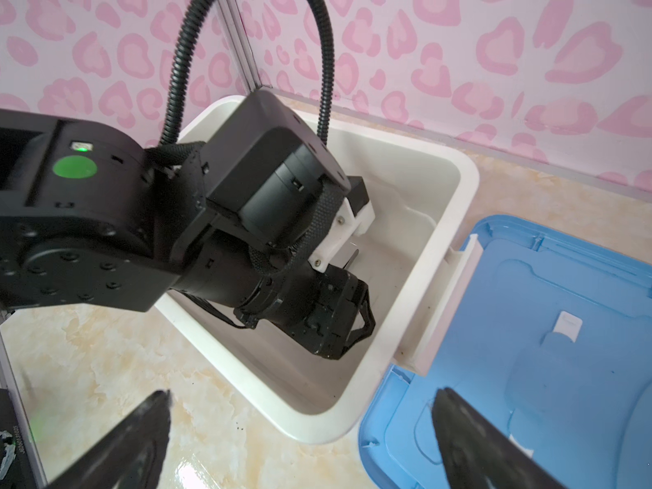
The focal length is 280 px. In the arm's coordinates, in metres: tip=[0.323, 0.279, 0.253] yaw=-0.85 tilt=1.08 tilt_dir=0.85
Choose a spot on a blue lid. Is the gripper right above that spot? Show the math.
Blue lid: at (588, 391)
Going straight down, the gripper lands at: (329, 421)
Error right in the image ≈ 0.224 m
Error up in the image ≈ 0.028 m
Image right, in the arm's axes = (cos(yaw), sin(yaw)) = (cos(-0.85), sin(-0.85)) = (0.660, -0.751)
Image up, in the arm's axes = (-sin(yaw), cos(yaw)) = (0.751, 0.660)
Move = error right · image right + error up · image up = 0.224 · (0.660, -0.751) + 0.028 · (0.751, 0.660) = (0.169, -0.150) m
Goal = tip + move = (0.323, 0.279) + (0.169, -0.150) = (0.492, 0.129) m
Distance to move = √(0.169² + (-0.150)²) = 0.226 m
Lined up (within 0.02 m)? 0.226 ≥ 0.02, so no
